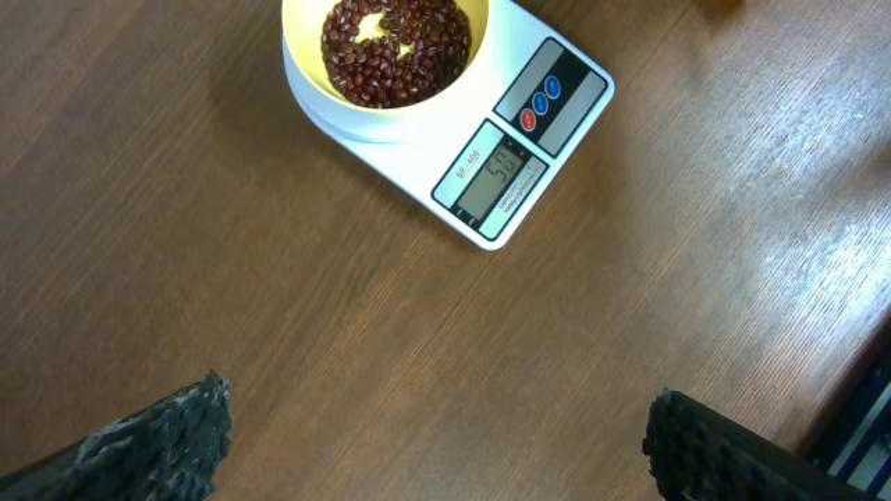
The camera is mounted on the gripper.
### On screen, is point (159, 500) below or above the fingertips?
below

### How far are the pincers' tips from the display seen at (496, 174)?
roughly 23.7 cm

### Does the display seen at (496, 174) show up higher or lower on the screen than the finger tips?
higher

